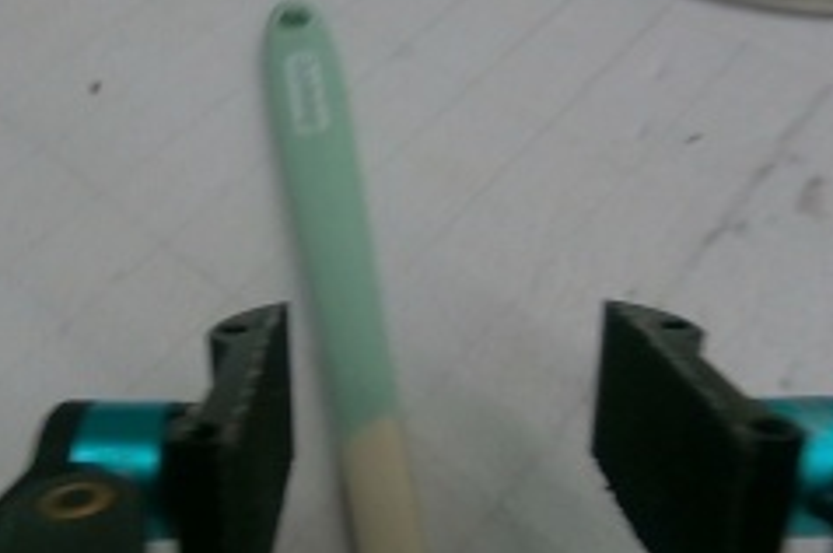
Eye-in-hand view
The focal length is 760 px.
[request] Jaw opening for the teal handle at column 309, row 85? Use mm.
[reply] 13mm
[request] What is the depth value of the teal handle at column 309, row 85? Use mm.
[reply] 164mm
